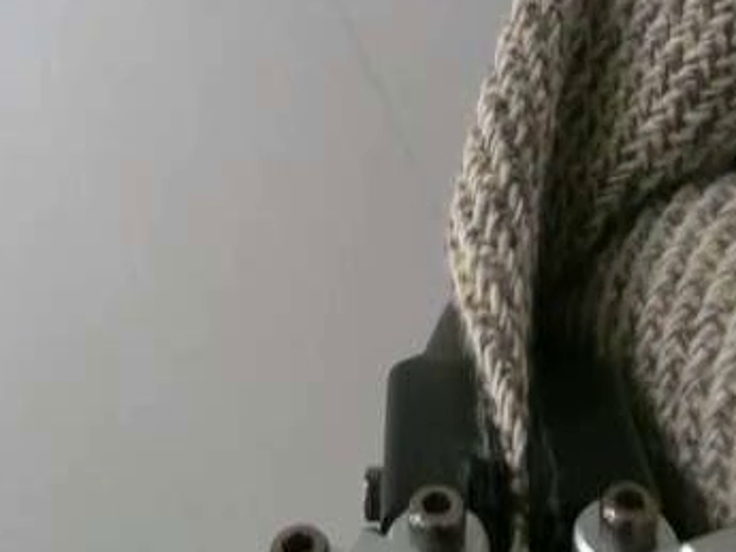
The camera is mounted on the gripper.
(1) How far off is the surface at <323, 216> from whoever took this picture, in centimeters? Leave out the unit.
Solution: 76
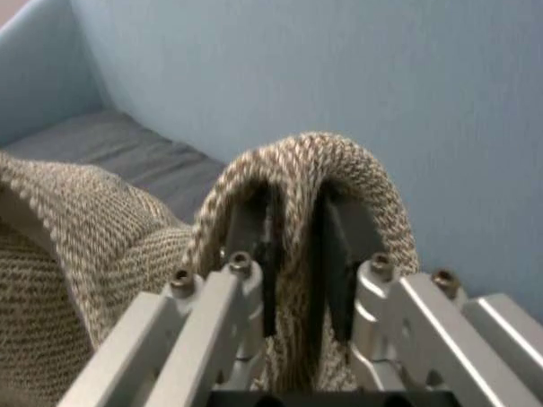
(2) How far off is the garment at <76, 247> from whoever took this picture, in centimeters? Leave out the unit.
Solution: 13
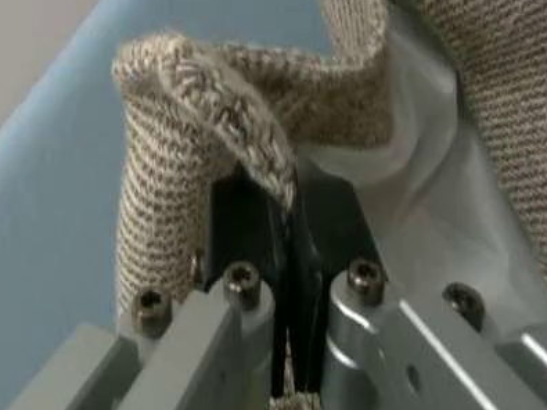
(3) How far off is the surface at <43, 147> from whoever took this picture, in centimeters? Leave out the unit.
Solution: 49
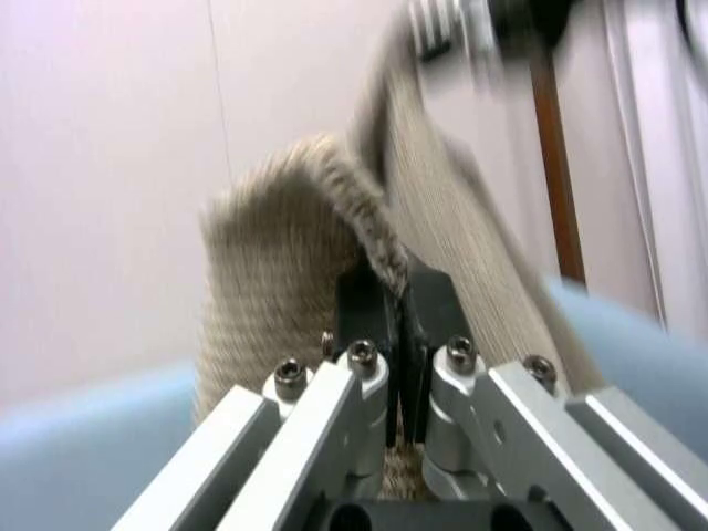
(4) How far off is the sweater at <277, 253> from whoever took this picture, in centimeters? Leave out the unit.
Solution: 12
